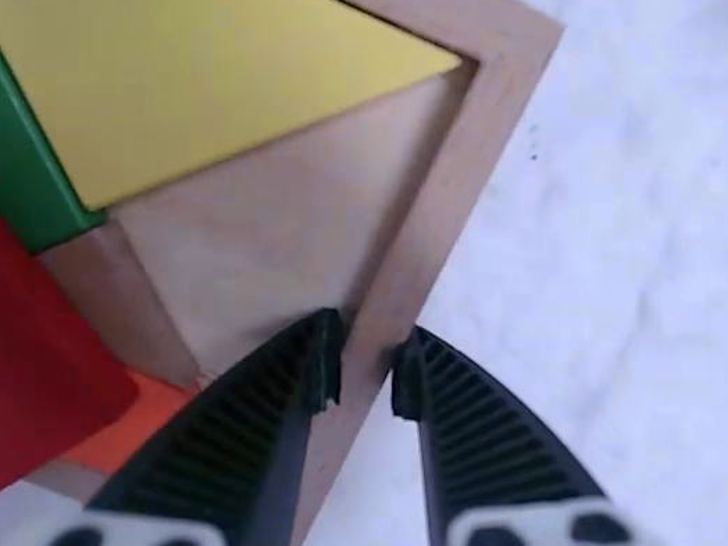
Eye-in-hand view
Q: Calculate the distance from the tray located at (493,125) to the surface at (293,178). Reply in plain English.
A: ~4.2 cm
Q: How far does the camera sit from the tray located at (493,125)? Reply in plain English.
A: Depth: 11.7 cm.
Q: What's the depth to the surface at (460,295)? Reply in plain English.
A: 13.4 cm from the camera.
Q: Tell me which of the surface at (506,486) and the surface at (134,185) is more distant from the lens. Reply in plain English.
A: The surface at (134,185) is the farther one.
